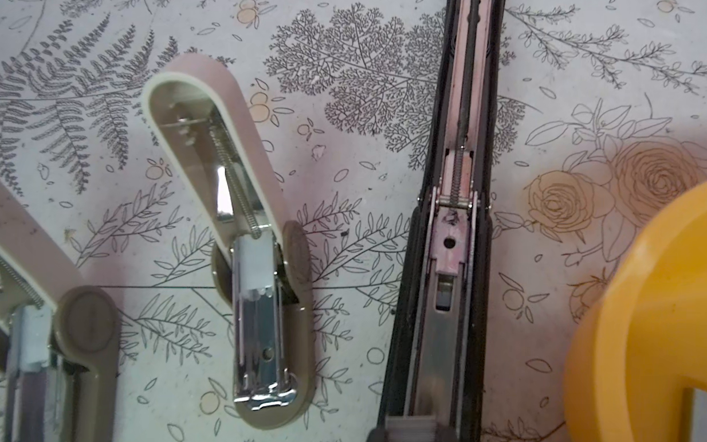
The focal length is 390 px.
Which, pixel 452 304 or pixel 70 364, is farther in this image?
pixel 70 364

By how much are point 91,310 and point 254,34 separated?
0.459 feet

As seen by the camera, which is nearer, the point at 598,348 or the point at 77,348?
the point at 598,348

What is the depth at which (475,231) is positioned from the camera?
0.400 feet

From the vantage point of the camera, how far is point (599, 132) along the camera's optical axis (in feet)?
0.50

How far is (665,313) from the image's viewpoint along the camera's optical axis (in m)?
0.12

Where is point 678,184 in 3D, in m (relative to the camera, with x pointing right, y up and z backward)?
(0.132, 0.014, -0.138)

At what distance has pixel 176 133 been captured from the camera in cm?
11.9

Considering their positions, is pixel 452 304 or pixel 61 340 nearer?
pixel 452 304

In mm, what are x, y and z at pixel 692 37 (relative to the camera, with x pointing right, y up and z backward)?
(160, 81, -160)

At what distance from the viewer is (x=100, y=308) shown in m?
0.16

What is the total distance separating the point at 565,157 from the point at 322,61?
12.3 centimetres

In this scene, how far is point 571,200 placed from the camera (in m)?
0.14

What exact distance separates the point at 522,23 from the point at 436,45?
0.04 metres

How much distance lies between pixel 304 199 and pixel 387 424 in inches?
3.97

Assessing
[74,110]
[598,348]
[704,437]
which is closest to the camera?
[598,348]

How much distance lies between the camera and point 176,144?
12.1 cm

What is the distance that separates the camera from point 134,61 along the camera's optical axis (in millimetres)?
220

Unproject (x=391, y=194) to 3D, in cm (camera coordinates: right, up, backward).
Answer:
(1.7, 1.0, -16.3)

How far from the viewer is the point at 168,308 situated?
0.17m

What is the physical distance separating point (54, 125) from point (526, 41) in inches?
9.16

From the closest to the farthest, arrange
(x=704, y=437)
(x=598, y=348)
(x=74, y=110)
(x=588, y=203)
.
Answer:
(x=598, y=348) < (x=704, y=437) < (x=588, y=203) < (x=74, y=110)

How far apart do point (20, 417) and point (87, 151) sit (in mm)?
111
